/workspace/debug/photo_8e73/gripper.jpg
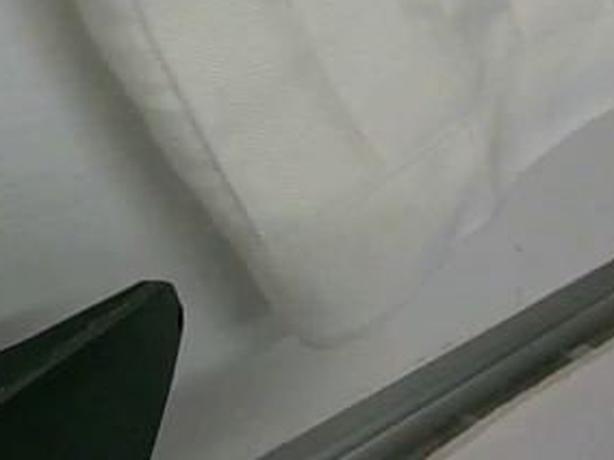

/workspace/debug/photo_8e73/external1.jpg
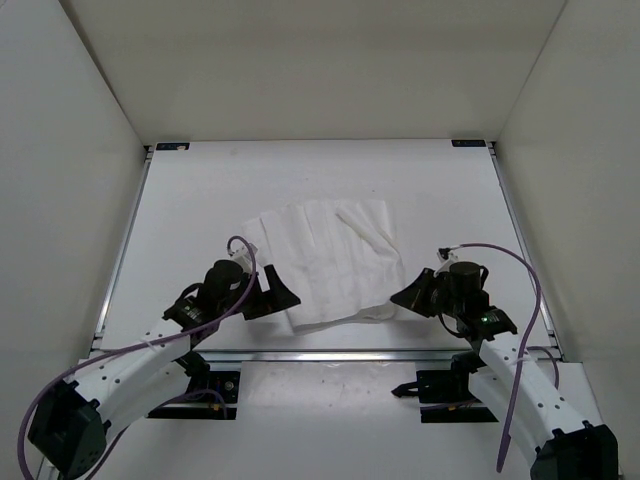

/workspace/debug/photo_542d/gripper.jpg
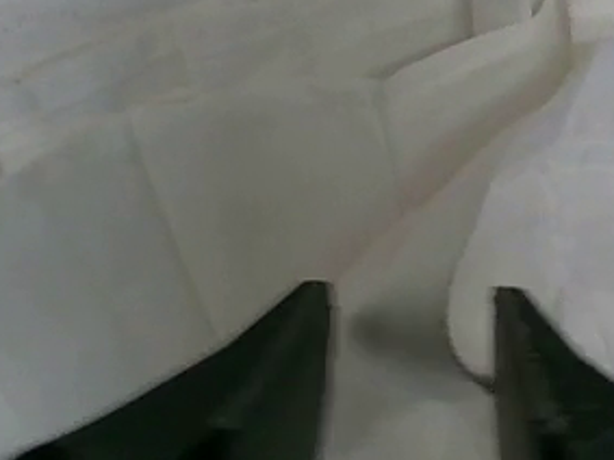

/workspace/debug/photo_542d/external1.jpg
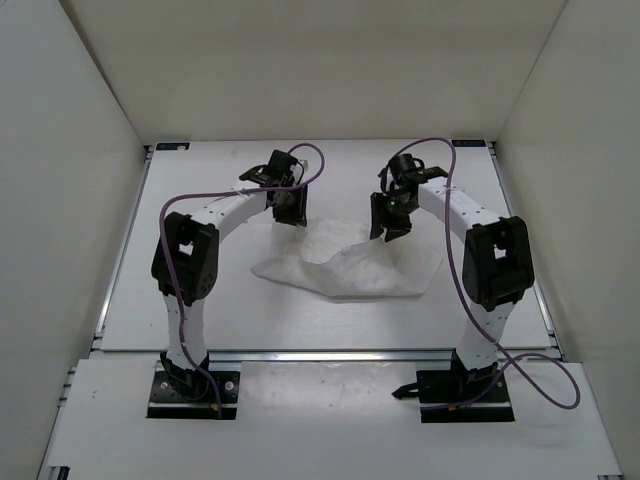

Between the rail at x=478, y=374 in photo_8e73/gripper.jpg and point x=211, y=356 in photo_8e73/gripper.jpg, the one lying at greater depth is the rail at x=478, y=374 in photo_8e73/gripper.jpg.
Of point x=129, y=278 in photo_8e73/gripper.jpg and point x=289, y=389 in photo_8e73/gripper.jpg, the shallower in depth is point x=129, y=278 in photo_8e73/gripper.jpg.
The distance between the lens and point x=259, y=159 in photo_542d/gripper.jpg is 0.187 metres.
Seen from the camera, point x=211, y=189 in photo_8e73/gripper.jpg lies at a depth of 0.199 metres.
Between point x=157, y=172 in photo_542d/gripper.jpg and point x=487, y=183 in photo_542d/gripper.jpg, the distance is 0.071 metres.
